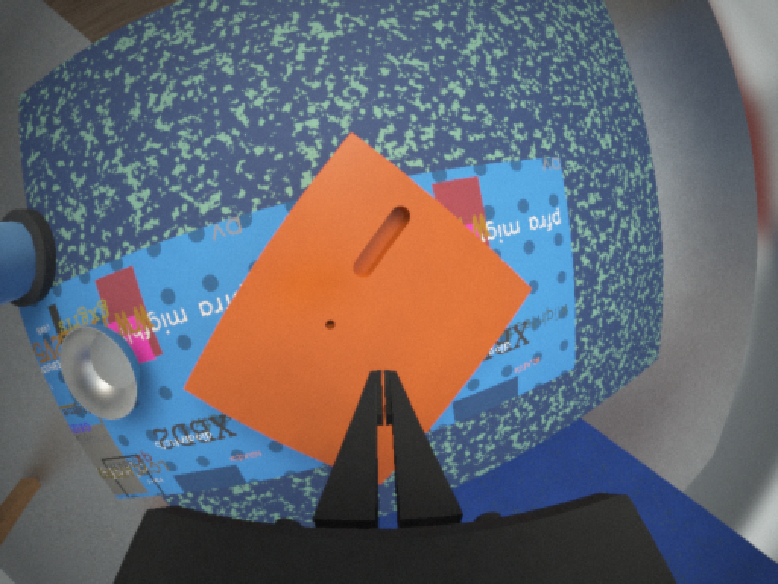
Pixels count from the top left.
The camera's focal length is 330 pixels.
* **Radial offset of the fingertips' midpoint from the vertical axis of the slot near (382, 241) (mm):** 48 mm
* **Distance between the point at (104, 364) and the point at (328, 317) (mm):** 219 mm
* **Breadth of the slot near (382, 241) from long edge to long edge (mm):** 14 mm
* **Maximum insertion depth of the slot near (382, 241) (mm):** 15 mm
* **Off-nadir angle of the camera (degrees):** 19 deg
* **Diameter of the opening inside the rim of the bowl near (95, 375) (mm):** 80 mm
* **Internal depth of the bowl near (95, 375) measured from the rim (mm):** 30 mm
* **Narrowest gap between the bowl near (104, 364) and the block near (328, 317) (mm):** 48 mm
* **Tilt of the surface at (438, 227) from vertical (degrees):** 90 deg
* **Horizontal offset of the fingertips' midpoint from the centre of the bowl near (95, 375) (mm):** 217 mm
